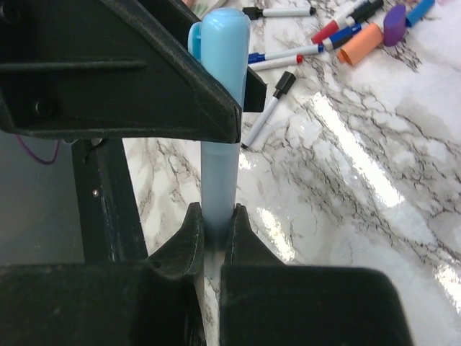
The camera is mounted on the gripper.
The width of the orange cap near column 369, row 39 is 2.3 centimeters.
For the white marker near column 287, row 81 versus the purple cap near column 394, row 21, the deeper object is the white marker.
